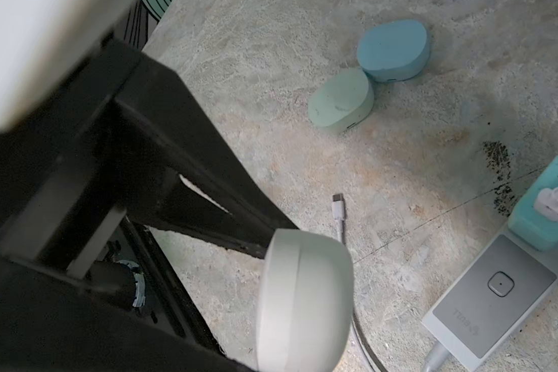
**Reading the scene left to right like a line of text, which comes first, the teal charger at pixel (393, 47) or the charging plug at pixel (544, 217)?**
the teal charger

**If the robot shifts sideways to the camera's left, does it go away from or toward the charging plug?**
away from

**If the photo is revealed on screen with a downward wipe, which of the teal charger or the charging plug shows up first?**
the teal charger

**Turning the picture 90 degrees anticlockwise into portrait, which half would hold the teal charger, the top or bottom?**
top

